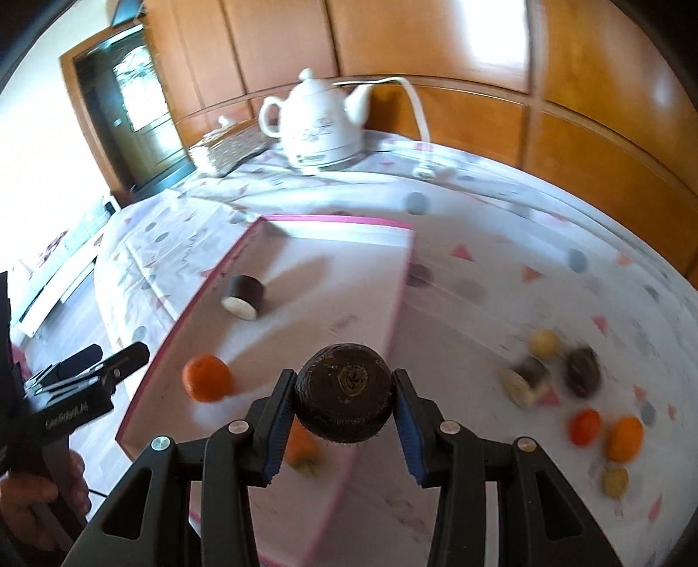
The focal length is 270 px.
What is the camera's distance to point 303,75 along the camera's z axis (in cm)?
33.1

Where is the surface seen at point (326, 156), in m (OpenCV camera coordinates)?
(-0.028, -0.252, 0.408)

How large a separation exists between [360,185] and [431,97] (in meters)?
0.23

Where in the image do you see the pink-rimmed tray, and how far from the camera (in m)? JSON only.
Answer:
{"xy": [336, 223], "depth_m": 0.278}

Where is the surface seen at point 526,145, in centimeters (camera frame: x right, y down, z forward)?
(28.6, -24.9, 29.0)

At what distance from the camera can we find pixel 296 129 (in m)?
0.37

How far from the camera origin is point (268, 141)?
0.58 m

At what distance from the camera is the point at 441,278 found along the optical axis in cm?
24.3

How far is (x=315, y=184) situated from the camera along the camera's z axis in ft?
1.24

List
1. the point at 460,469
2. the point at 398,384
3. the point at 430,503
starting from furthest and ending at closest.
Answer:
the point at 430,503 → the point at 398,384 → the point at 460,469

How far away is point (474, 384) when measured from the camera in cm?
17.7

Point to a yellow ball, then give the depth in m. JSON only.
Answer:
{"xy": [544, 343], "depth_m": 0.171}

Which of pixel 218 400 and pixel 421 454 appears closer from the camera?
pixel 421 454

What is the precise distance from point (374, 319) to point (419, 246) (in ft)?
0.35

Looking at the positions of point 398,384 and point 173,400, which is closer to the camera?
point 398,384

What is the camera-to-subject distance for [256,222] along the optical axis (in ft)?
0.98

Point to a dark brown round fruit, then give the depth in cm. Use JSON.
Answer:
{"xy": [345, 393], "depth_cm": 9.9}

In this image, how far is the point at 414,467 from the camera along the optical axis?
0.221 ft

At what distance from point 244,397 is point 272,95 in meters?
0.74

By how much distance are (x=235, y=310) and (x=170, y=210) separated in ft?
1.45
